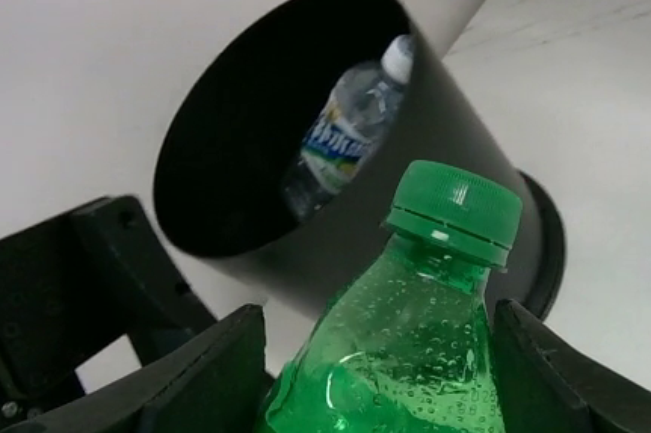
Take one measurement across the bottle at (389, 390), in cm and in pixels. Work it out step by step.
Actual span ≈ 4.5 cm
Opposite edges: (284, 369), (500, 412)
Apparent span = √((500 − 284)² + (412 − 369)²) = 220 px
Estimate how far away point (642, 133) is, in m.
0.53
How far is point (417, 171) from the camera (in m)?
0.13
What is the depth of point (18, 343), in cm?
18.6
